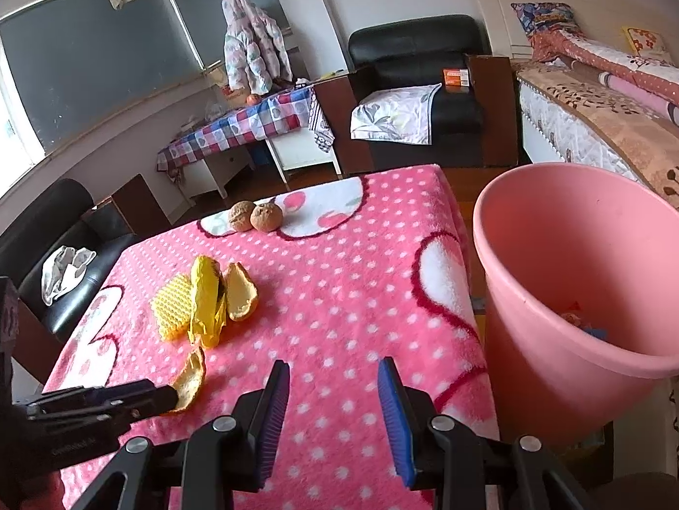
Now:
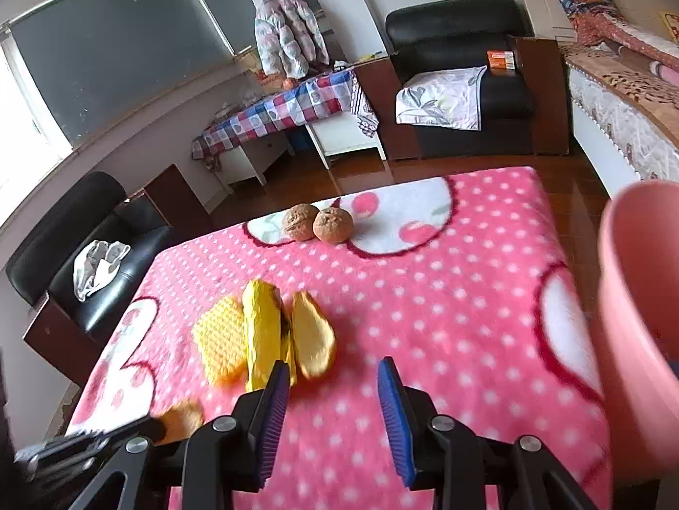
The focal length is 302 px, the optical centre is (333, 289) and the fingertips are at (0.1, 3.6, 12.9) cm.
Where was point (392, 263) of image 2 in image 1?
[309, 242]
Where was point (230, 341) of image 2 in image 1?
[180, 305]
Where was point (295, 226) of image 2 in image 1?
[237, 219]
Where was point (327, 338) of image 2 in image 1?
[251, 296]
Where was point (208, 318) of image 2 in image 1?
[163, 291]
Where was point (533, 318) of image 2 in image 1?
[411, 271]
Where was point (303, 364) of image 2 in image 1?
[231, 313]
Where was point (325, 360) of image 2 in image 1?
[247, 310]
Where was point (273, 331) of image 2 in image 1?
[211, 292]
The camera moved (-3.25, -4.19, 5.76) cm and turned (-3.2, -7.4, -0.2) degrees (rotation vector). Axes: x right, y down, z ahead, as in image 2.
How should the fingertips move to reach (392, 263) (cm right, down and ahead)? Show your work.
In image 1: (309, 242)
Lens distortion: small
Corrected for the turn = (309, 242) rotated by (3.2, 7.4, 0.2) degrees = (348, 225)
Disparity in x = 348 − 392 = -44 px
Pixels from centre = 348 − 333 = 15 px
Depth = (focal length × move right − pixels from centre × move ahead) / disparity = (302 × (-3.25) − 15 × 5.76) / (-44) = (-981.5 − 86.4) / (-44) = -1067.9 / (-44) = 24.3 cm
Right of the camera = (x − centre x) × depth / focal length = (392 − 333) × 24.3 / 302 = 4.7 cm
Down from the camera = (y − centre y) × depth / focal length = (263 − 289) × 24.3 / 302 = -2.1 cm
Offset = (right, down, depth) − fingertips = (4.7, -2.1, 24.3) − (0.1, 3.6, 12.9) = (4.6, -5.7, 11.4) cm
Would closing now pinch that exact spot? no
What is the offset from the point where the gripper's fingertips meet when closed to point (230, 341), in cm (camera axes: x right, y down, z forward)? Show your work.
In image 1: (180, 305)
Lens distortion: significant, but it mostly cancels in the depth
Corrected for the turn = (180, 305) rotated by (3.2, 7.4, 0.2) degrees = (226, 287)
Disparity in y = 287 − 341 = -54 px
Pixels from centre = 287 − 289 = -2 px
Depth = (focal length × move down − pixels from centre × move ahead) / disparity = (302 × (-4.19) − (-2) × 5.76) / (-54) = (-1265.38 − (-11.52)) / (-54) = -1253.86 / (-54) = 23.2 cm
Right of the camera ≈ -8.3 cm
Down from the camera ≈ 4.2 cm
Offset = (right, down, depth) − fingertips = (-8.3, 4.2, 23.2) − (0.1, 3.6, 12.9) = (-8.4, 0.6, 10.3) cm
Would closing now pinch that exact spot? no
